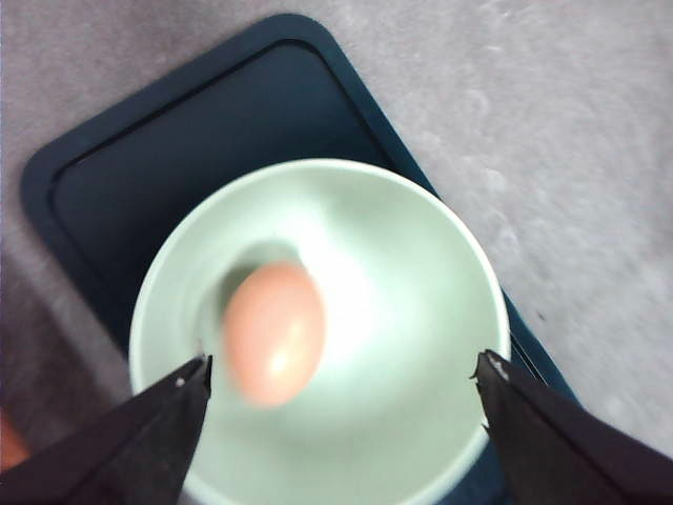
Checking: how far is the spot at [406, 306] from my camera right now? (Unit: millimeters) Use a full sentence.
The spot at [406, 306] appears at a camera distance of 219 millimetres.
Checking: how far is the spot at [450, 179] from my camera right now? (Unit: millimeters) Use a full sentence.
The spot at [450, 179] appears at a camera distance of 246 millimetres.
Checking: how far is the spot at [358, 465] from my camera right now? (Unit: millimeters) Use a full sentence.
The spot at [358, 465] appears at a camera distance of 194 millimetres.
Checking: how far is the spot at [118, 51] from my camera right now? (Unit: millimeters) Use a full sentence.
The spot at [118, 51] appears at a camera distance of 228 millimetres.
